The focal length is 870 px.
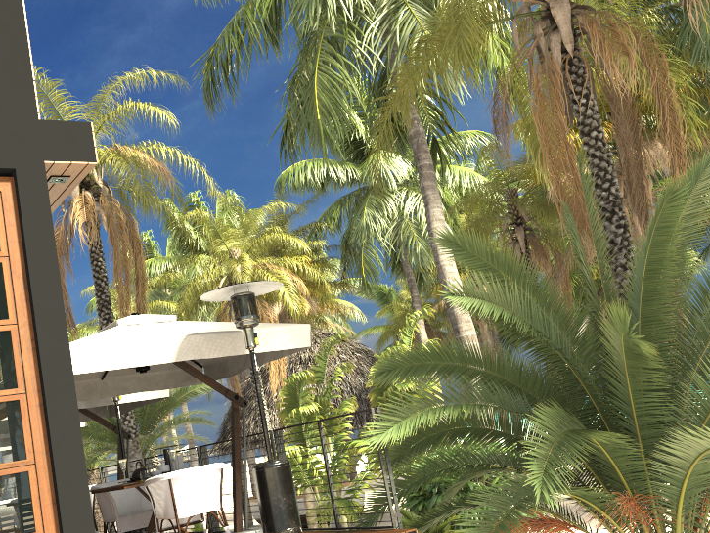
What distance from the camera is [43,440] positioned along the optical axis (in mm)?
5444

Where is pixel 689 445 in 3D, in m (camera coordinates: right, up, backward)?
(2.55, -1.36, -6.60)

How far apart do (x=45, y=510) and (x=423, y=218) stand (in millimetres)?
26352

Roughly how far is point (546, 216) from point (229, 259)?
866 cm

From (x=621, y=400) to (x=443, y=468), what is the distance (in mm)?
1772

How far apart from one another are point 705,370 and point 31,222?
5.21 meters

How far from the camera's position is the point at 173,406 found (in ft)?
70.7

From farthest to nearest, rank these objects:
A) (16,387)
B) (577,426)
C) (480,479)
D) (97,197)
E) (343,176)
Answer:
(343,176)
(97,197)
(480,479)
(577,426)
(16,387)

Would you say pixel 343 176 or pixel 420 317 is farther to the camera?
pixel 343 176

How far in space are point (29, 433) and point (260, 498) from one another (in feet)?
6.68

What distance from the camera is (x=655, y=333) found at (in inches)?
294

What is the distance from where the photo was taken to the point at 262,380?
87.8 feet

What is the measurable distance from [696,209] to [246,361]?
15.2 feet

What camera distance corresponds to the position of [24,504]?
5.30 metres

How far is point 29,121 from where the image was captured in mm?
5874

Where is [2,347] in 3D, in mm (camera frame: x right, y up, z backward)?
(-2241, -516, -5475)

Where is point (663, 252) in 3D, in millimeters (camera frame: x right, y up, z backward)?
(2496, 109, -7047)

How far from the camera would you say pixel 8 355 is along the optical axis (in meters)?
5.48

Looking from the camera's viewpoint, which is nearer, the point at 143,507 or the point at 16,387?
the point at 16,387

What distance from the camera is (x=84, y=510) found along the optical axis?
5405mm

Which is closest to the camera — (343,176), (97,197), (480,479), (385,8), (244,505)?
(244,505)

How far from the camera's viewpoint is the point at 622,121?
37.1ft
